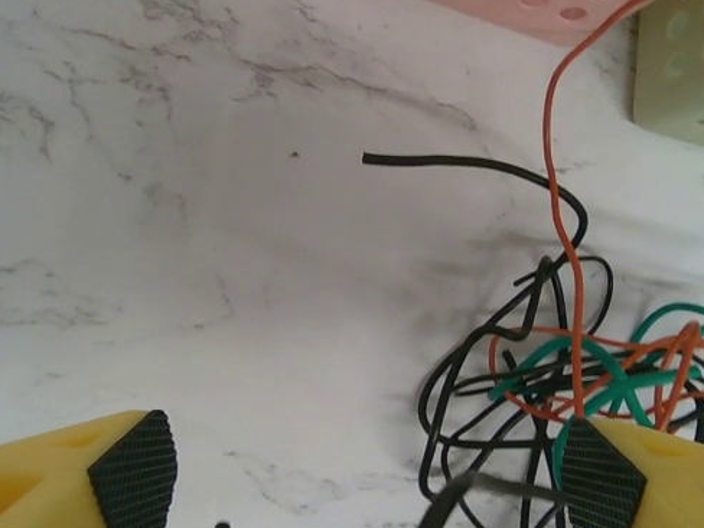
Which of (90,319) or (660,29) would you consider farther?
(660,29)

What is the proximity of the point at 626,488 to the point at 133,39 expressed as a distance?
164 millimetres

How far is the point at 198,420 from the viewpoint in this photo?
0.525 feet

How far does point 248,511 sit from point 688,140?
20.1 centimetres

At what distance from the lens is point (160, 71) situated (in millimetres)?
164

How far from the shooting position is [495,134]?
0.629ft

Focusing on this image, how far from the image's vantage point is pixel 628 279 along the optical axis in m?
0.202

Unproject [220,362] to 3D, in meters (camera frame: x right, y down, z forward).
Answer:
(-0.038, 0.029, 0.163)

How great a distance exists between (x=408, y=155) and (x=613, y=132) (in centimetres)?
8.2

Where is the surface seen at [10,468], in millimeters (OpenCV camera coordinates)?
(-45, 27, 73)

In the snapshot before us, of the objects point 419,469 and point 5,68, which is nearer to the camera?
point 5,68

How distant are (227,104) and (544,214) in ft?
0.366

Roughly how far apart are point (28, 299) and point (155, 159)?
0.051 m

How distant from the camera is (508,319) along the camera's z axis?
0.188m

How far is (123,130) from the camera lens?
0.160 m

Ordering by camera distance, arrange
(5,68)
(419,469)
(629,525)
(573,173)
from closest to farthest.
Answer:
(629,525)
(5,68)
(419,469)
(573,173)

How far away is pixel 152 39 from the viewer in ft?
0.539

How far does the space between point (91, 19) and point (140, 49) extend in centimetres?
1.5

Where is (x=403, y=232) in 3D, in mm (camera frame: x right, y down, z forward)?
(16, -10, 180)

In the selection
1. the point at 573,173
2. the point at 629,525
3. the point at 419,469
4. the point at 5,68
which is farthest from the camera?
the point at 573,173

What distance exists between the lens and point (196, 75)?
0.167 m

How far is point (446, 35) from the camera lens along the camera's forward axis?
18.9 cm

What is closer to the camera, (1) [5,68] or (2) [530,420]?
(1) [5,68]
